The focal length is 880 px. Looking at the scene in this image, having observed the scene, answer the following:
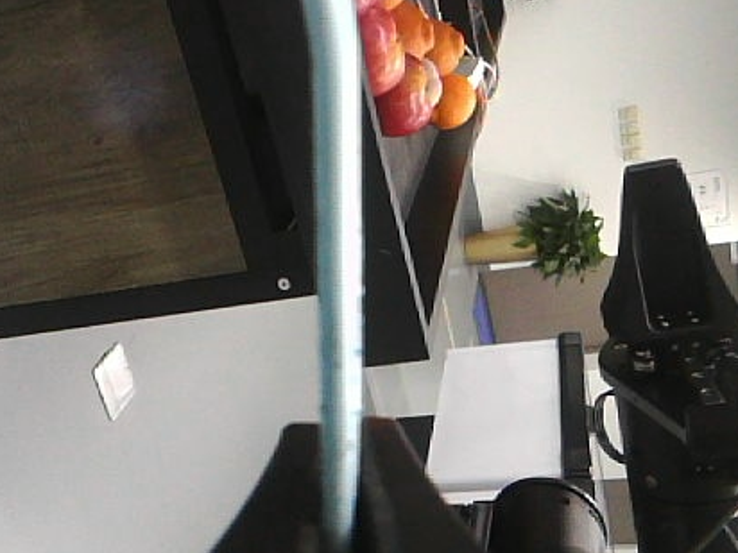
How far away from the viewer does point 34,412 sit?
4.899ft

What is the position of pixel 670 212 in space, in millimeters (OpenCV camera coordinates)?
(135, -29, 401)

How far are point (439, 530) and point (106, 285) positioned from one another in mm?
954

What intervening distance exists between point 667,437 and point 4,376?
4.154 ft

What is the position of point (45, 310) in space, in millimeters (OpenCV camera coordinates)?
(-378, 40, 1023)

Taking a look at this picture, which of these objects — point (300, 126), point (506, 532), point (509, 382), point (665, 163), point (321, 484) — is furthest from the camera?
point (509, 382)

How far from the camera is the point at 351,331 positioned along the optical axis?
0.294 ft

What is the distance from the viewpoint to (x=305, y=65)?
696mm

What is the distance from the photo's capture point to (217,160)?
35.66 inches

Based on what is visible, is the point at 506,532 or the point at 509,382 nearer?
the point at 506,532

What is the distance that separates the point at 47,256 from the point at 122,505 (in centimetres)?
89.3

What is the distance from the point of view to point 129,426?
179.7 centimetres

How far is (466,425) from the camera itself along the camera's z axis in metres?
2.838

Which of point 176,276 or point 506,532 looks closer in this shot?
point 506,532

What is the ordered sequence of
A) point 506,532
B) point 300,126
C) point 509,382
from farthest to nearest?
point 509,382 → point 300,126 → point 506,532

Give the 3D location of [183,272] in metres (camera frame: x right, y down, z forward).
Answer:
(-0.205, -0.003, 0.969)

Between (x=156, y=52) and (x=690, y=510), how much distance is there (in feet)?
2.215

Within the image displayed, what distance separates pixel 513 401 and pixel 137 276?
2.093 metres

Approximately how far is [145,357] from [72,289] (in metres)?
0.926

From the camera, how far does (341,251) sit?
0.086 meters

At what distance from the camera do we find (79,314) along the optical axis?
39.86 inches

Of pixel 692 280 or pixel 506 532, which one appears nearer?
pixel 692 280

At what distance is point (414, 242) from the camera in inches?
45.16
